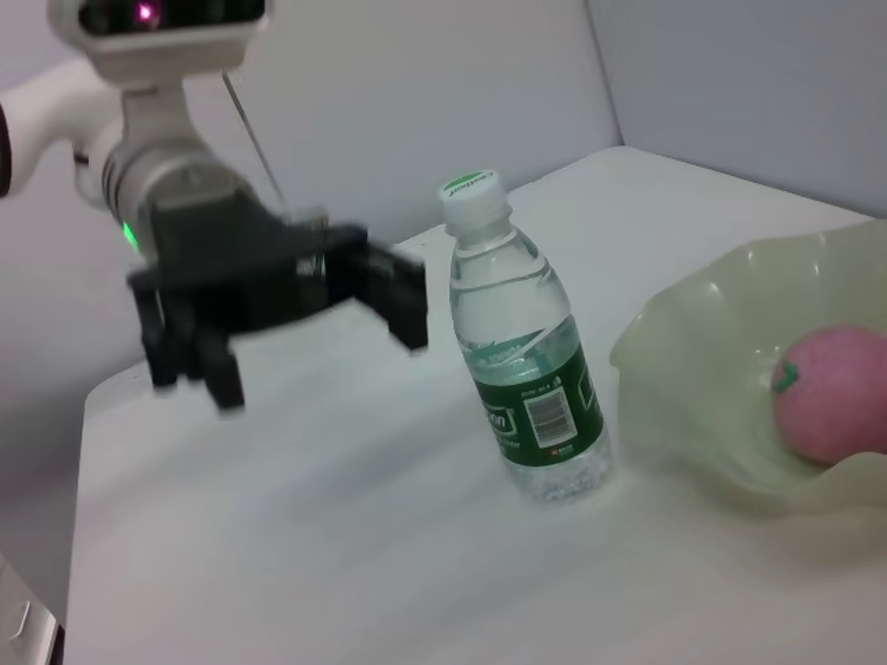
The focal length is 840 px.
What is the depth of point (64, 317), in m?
0.796
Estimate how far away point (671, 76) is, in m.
0.753
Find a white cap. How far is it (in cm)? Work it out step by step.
Position in the image: (473, 200)
Edge pixels: (444, 211), (504, 191)
Apparent span = sqrt((504 - 444)**2 + (211 - 191)**2) = 63 px
Physical span ~ 2.9 cm
Depth = focal length * physical span / apparent span = 840 * 2.9 / 63 = 38.7 cm
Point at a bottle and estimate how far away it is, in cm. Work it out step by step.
Position in the image: (509, 304)
Edge pixels: (462, 354), (573, 318)
Apparent span = sqrt((573 - 462)**2 + (354 - 318)**2) = 117 px
Physical span ~ 5.8 cm
Depth = focal length * physical span / apparent span = 840 * 5.8 / 117 = 41.6 cm
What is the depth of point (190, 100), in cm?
77.0
